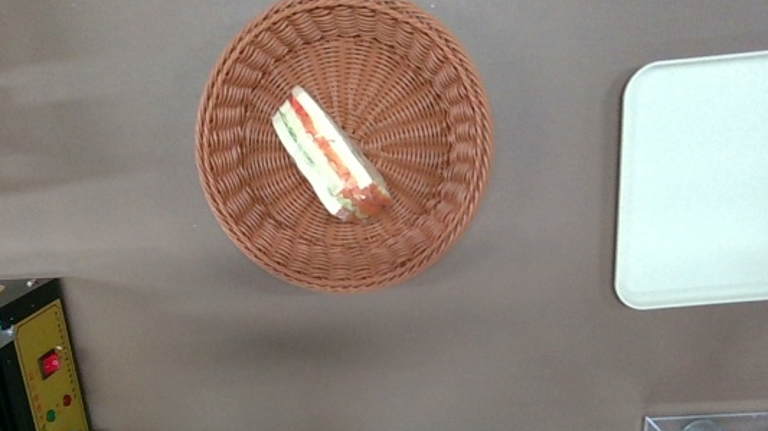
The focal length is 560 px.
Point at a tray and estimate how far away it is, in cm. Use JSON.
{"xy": [712, 126], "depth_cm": 58.0}
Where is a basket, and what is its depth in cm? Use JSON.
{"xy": [386, 69], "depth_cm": 56.4}
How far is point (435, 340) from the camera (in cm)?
66.5
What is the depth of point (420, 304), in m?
0.653
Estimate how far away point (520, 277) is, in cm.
63.8
